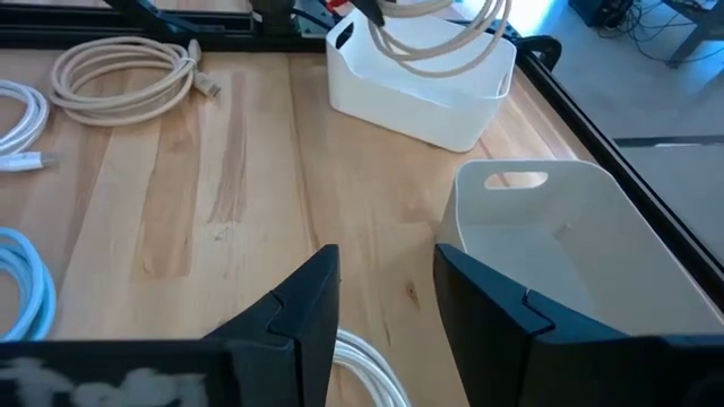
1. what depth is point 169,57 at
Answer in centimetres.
~43 centimetres.
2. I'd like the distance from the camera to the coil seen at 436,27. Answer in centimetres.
~45 centimetres.
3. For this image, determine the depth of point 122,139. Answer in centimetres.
~37 centimetres.
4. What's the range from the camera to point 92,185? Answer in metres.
~0.33 metres.
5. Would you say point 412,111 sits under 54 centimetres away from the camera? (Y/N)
Y.
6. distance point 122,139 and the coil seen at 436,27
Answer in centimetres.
~37 centimetres.
